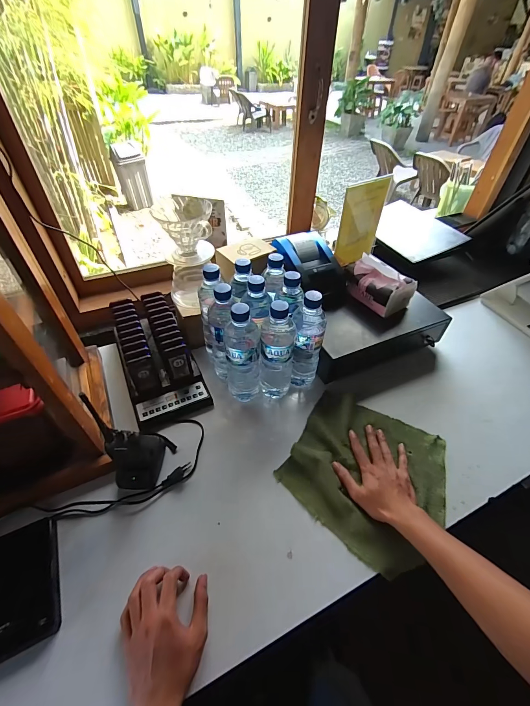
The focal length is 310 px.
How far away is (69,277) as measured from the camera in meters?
0.742

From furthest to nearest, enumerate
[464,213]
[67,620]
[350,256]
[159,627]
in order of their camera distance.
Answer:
[464,213]
[350,256]
[67,620]
[159,627]

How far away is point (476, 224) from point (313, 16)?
737 millimetres

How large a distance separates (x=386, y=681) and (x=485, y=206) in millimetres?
1377

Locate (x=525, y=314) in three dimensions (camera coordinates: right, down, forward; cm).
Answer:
(71.3, -10.6, 86.0)

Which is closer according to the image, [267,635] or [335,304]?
[267,635]

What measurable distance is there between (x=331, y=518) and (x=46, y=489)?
467 millimetres

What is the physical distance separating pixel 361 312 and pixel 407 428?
285 mm

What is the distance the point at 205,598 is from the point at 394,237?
109.9 centimetres

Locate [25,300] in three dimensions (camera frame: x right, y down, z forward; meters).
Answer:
(-0.359, -0.079, 0.472)

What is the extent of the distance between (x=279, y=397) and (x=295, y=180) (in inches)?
23.55

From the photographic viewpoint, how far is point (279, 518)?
51.0 cm

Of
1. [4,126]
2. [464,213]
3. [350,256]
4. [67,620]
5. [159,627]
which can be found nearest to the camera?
[159,627]

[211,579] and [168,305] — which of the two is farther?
[168,305]

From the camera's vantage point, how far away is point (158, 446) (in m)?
0.548

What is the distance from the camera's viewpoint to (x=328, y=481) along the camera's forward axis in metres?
0.528

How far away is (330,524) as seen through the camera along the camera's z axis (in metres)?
0.495

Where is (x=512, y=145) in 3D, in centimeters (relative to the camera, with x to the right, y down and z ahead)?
(78.9, -66.3, 100.0)

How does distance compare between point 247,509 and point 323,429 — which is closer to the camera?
point 247,509

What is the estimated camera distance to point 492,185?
1.085 meters

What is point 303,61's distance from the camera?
0.699 m

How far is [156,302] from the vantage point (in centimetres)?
71.9

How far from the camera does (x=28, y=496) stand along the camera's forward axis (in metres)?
0.508
